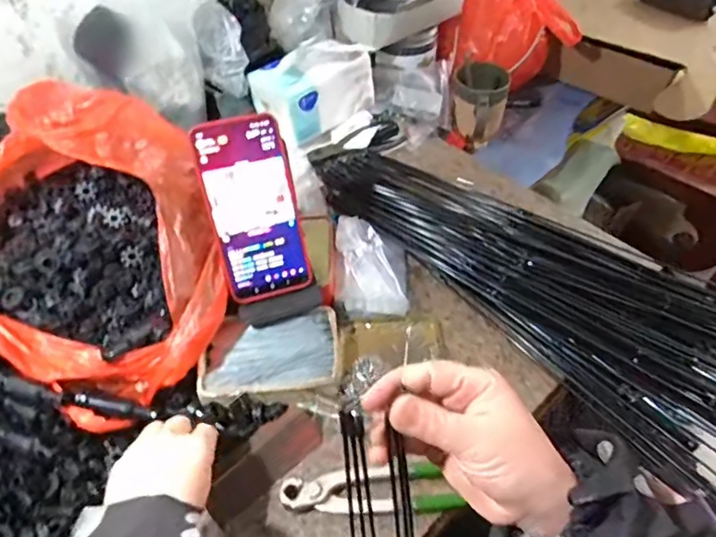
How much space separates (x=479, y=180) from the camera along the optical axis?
70.5cm

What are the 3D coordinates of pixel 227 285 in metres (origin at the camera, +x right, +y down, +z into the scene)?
(-0.121, 0.016, 0.486)

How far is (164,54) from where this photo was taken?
0.619 metres

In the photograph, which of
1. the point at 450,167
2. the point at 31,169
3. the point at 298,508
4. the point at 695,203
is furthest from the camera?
the point at 695,203

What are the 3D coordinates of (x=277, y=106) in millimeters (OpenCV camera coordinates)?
(-104, -210, 676)

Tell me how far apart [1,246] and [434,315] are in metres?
0.414

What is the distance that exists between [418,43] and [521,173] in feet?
0.933

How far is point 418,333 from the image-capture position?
1.780ft

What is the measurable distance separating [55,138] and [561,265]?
0.500 meters

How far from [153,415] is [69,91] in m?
0.311

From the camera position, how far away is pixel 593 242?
1.963ft

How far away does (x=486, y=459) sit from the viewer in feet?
0.877

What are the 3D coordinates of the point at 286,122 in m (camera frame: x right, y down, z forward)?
(-0.093, -0.190, 0.679)

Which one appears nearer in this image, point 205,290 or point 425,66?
point 205,290

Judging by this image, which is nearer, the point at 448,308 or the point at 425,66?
the point at 448,308

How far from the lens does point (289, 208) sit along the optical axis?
18.90 inches

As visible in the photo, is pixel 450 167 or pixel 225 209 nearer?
pixel 225 209

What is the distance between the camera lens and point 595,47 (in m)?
0.884

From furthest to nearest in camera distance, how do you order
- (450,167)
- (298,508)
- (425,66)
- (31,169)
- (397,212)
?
(425,66)
(450,167)
(397,212)
(31,169)
(298,508)

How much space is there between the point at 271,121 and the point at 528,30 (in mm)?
546

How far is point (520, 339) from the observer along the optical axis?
52.9 cm

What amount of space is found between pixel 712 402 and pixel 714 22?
83.4cm

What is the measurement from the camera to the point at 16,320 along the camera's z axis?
44.2cm
